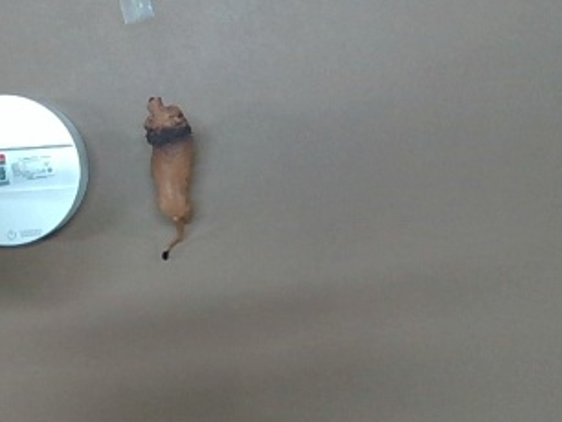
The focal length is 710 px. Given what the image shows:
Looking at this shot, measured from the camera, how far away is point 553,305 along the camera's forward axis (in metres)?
0.607

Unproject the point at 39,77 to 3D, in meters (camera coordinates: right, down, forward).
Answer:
(-0.194, -0.107, 0.552)

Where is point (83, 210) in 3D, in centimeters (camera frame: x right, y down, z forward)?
(-16.2, -0.1, 56.7)

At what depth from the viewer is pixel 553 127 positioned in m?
0.590

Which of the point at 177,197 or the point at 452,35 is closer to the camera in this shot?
the point at 177,197

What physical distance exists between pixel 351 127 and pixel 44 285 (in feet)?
0.922

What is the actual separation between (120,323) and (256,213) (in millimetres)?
145

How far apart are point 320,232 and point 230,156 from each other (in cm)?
9.5

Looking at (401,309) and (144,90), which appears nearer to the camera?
(144,90)

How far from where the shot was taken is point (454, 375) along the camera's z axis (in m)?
0.607

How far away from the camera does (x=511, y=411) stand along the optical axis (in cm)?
61.5

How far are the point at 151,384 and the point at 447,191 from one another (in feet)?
0.944

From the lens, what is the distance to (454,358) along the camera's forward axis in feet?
1.987

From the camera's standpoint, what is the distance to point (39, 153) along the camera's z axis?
1.751 feet

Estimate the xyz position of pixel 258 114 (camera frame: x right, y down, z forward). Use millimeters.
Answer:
(-20, -77, 570)

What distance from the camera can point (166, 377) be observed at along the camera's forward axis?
0.588 meters

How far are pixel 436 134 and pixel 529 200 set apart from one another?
9.2cm

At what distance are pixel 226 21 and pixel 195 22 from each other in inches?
0.97

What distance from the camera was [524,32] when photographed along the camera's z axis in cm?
58.0

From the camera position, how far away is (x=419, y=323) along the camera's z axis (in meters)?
0.600
